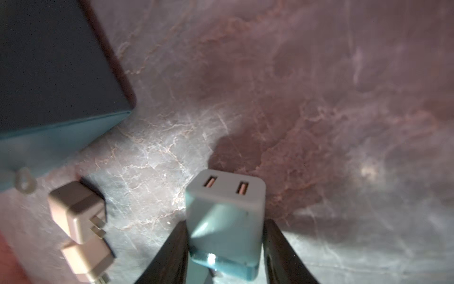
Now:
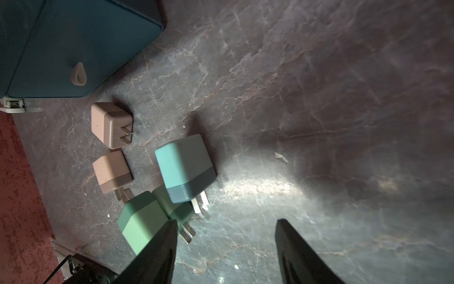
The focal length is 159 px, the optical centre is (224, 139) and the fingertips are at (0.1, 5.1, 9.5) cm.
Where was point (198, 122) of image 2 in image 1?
[184, 222]
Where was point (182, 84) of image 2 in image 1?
[160, 180]
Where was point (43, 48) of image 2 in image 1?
out of view
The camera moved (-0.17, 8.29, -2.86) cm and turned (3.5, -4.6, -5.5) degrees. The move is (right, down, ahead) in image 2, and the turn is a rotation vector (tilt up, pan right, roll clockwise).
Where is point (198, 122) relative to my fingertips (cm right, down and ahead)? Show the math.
Match in image 1: (184, 222)
Lens distortion: small
With the camera's turn undone = (184, 222) rotated by (-3.5, 4.6, 5.5) degrees = (188, 229)
Shift in y = 229 - 122 = 107 px
Pixels from centre = 229 - 139 = 90 px
Depth = (focal length * move down - pixels from centre * move ahead) / shift = (159 * 8.29 - 90 * (-2.86)) / 107 = (1318.11 - (-257.4)) / 107 = 1575.51 / 107 = 14.7 cm
Right of the camera = (x - centre x) * depth / focal length = (198 - 224) * 14.7 / 159 = -2.4 cm
Down from the camera = (y - centre y) * depth / focal length = (122 - 139) * 14.7 / 159 = -1.6 cm
Offset = (right, down, depth) - fingertips = (-2.4, -1.6, 14.7) - (0.1, 5.1, 9.5) = (-2.5, -6.7, 5.2) cm
Between the fingers? no
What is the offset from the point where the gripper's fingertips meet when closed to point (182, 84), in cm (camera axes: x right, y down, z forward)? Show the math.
Match in image 1: (160, 180)
Lens distortion: small
With the camera's turn undone = (160, 180) rotated by (-3.5, 4.6, 5.5) degrees = (169, 183)
Shift in y = 183 - 84 = 99 px
Pixels from centre = 183 - 139 = 44 px
Depth = (focal length * move down - pixels from centre * move ahead) / shift = (159 * 8.29 - 44 * (-2.86)) / 99 = (1318.11 - (-125.84)) / 99 = 1443.95 / 99 = 14.6 cm
Right of the camera: about -3.8 cm
Down from the camera: about -4.7 cm
Offset = (right, down, depth) - fingertips = (-3.8, -4.7, 14.6) - (0.1, 5.1, 9.5) = (-3.9, -9.8, 5.1) cm
Between the fingers? no
